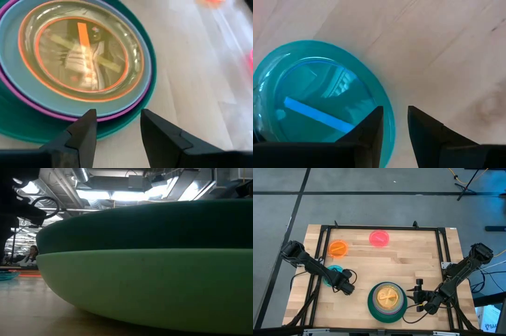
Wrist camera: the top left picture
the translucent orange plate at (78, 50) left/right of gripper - Left.
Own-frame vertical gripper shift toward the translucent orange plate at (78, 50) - Up.
